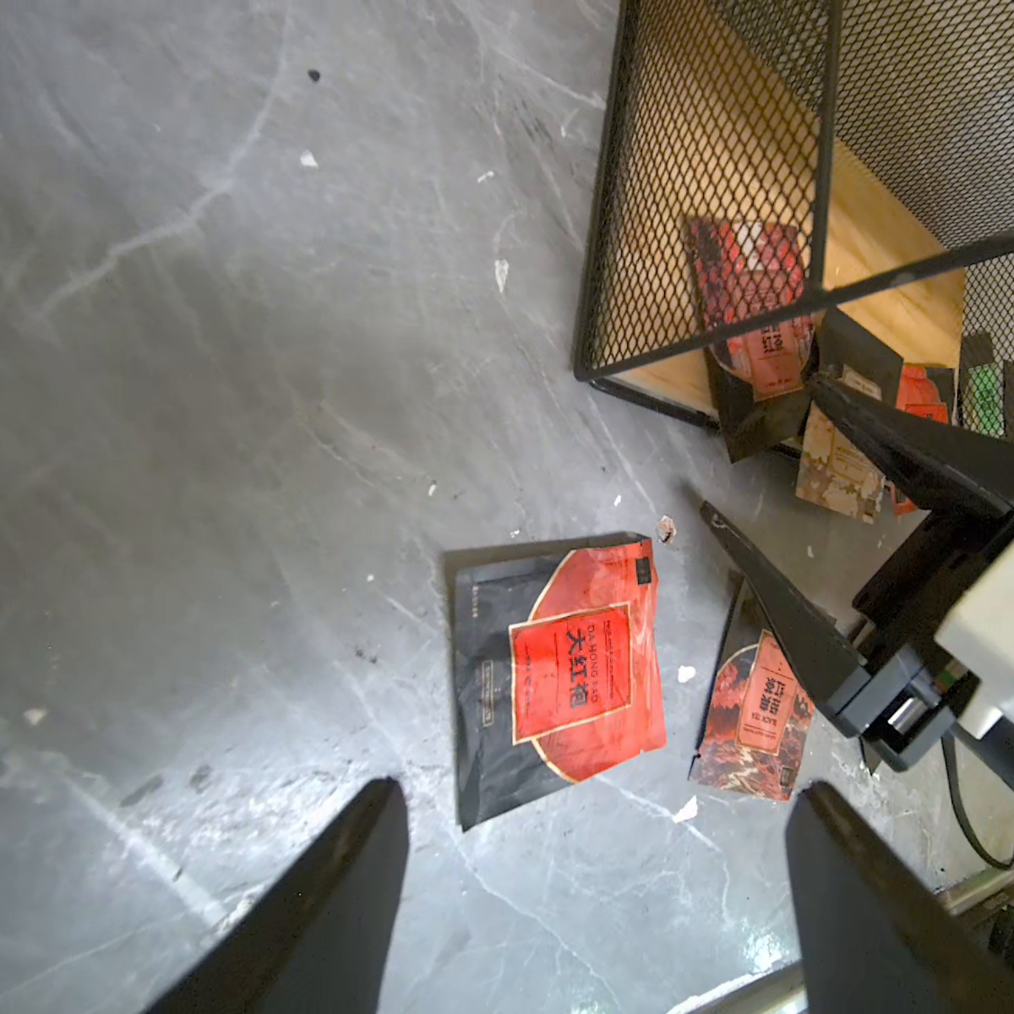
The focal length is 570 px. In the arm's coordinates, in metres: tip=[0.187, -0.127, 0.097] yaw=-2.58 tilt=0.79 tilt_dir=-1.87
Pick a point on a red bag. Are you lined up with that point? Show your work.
Red bag: pixel (564, 675)
Going straight down, the gripper lands at: (401, 678)
Gap right in the picture ≈ 0.057 m
Gap up in the picture ≈ -0.009 m
Picture right, in the arm's axes = (cos(yaw), sin(yaw)) = (cos(-2.58), sin(-2.58)) = (-0.846, -0.533)
Picture up, in the arm's axes = (-sin(yaw), cos(yaw)) = (0.533, -0.846)
Move = gap right × picture right + gap up × picture up = 0.057 × (-0.846, -0.533) + (-0.009) × (0.533, -0.846) = (-0.053, -0.023) m
Target = tip + move = (0.187, -0.127) + (-0.053, -0.023) = (0.134, -0.150) m
Length of the move = √((-0.053)² + (-0.023)²) = 0.058 m
Lined up (within 0.02 m)? 0.058 ≥ 0.02, so no
